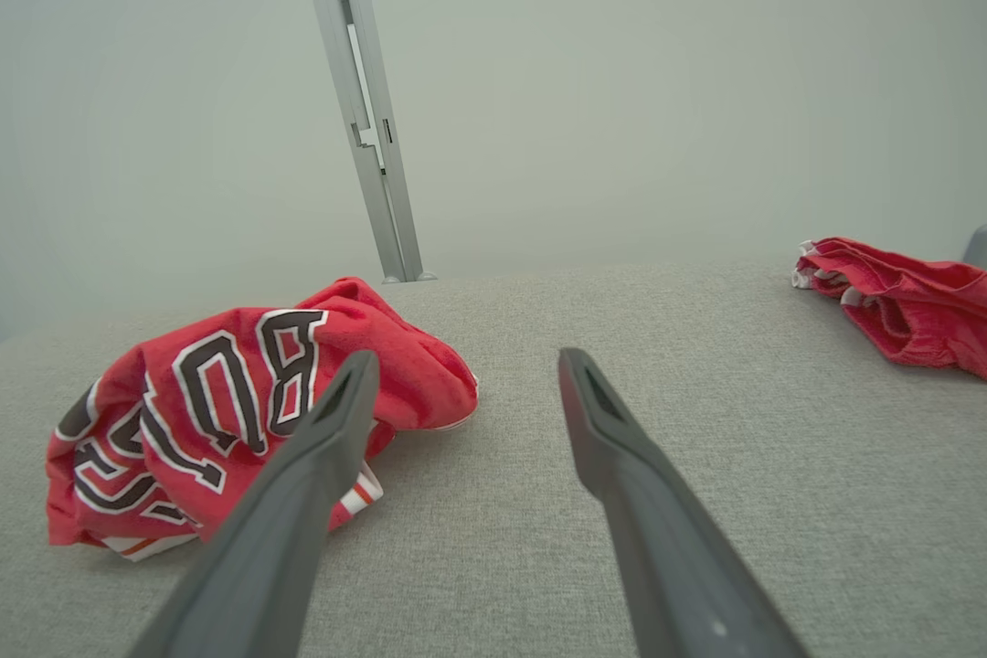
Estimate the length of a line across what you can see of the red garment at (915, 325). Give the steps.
Physical size: about 5.9 cm
Edge pixels: (907, 363), (929, 262)
Size in the image = sqrt((929 - 907)^2 + (363 - 262)^2) = 103 px
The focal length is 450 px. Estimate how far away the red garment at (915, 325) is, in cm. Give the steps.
Depth = focal length * physical size / size in the image = 450 * 5.9 / 103 = 25.8 cm
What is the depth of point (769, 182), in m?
0.687
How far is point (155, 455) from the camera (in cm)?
16.7
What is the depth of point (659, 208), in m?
0.724
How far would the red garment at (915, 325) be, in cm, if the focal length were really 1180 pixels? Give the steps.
Depth = focal length * physical size / size in the image = 1180 * 5.9 / 103 = 67.6 cm
